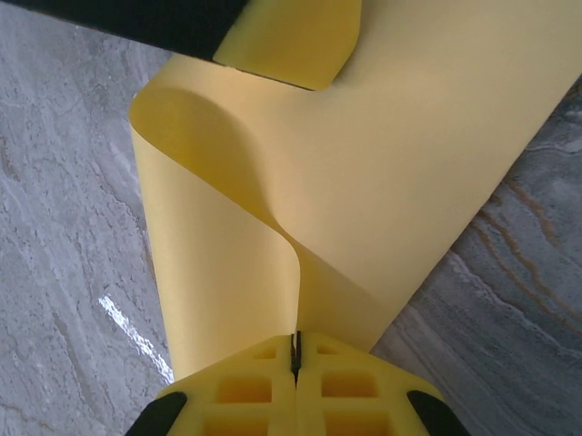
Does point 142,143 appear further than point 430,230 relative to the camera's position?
Yes

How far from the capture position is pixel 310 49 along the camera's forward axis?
0.220ft

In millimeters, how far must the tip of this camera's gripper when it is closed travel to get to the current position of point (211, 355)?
26

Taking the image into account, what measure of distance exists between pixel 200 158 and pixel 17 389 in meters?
0.14

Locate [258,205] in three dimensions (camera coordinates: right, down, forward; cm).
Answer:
(-0.9, -0.3, 9.7)

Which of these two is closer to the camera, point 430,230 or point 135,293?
point 430,230

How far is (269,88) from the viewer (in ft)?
0.31

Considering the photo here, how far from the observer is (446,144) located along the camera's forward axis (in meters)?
0.08

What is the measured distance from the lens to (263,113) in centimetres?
9.5

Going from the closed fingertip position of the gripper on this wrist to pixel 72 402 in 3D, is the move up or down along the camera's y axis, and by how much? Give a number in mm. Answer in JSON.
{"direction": "down", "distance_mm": 38}

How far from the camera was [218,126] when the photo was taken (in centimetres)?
10.1

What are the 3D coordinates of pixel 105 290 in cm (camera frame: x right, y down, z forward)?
(-6.8, 2.6, 12.9)

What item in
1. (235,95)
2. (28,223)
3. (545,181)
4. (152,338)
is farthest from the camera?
(28,223)

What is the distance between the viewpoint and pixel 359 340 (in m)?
0.09

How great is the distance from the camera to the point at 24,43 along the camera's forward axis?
5.64 inches

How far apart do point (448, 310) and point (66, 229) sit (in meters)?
0.14

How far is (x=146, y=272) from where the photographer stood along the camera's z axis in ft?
0.39

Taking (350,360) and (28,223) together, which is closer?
(350,360)

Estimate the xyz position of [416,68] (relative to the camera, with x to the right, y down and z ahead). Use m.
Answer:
(0.028, -0.033, 0.078)

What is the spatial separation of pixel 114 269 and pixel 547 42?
13.8cm

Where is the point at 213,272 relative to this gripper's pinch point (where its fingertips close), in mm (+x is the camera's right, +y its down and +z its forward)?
(-23, -20, 7)

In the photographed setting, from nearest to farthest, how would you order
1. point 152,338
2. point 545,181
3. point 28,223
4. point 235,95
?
point 545,181
point 235,95
point 152,338
point 28,223

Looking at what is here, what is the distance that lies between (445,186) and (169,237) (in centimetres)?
7.6

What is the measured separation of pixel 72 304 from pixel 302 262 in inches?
3.98

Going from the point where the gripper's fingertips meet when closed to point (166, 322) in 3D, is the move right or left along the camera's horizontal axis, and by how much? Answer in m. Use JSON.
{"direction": "left", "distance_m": 0.040}

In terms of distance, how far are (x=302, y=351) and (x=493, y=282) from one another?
0.04m

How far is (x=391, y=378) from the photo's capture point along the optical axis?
6.7 centimetres
